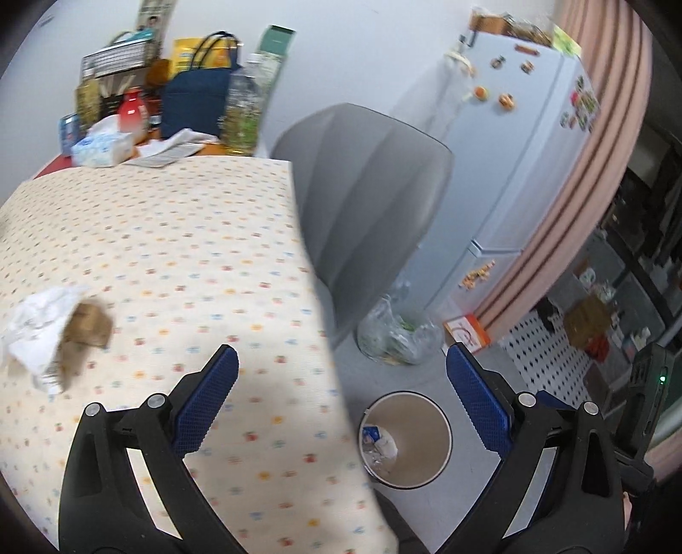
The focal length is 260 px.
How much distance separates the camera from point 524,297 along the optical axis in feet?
3.558

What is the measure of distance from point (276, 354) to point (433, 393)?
41.79 inches

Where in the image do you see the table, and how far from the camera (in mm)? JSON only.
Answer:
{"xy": [179, 238], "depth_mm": 275}

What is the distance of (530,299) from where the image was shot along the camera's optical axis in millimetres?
1061

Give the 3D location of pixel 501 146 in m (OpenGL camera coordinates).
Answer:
(0.565, 0.445, -0.720)

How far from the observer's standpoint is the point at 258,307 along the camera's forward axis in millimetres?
245

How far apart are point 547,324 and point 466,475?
164.8 centimetres

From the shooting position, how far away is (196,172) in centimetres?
39.7

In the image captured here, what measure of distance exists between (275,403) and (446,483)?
103.1cm

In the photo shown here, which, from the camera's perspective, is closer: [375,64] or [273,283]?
[273,283]

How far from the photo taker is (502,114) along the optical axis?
67.4 cm

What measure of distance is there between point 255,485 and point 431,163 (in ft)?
1.863

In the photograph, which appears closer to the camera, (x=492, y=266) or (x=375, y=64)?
(x=375, y=64)

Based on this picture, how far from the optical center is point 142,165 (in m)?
0.365

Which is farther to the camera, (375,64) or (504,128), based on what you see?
(375,64)

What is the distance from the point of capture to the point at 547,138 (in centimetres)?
55.8

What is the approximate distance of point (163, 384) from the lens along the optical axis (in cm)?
15.9

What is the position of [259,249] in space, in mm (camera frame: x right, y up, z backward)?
(-98, 29, -306)
